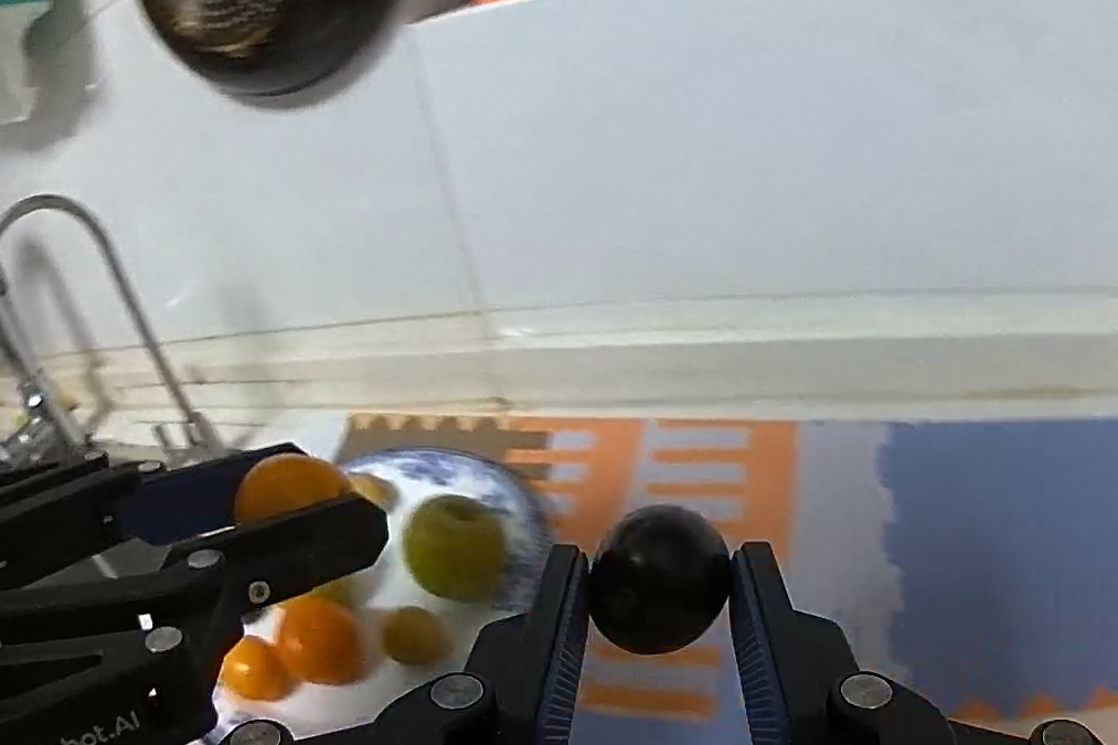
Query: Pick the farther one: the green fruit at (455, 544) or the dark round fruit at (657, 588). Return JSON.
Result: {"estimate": "green fruit"}
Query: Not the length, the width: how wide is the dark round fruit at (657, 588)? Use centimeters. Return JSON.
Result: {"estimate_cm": 2.4}
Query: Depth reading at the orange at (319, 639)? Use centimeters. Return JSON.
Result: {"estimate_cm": 25.5}
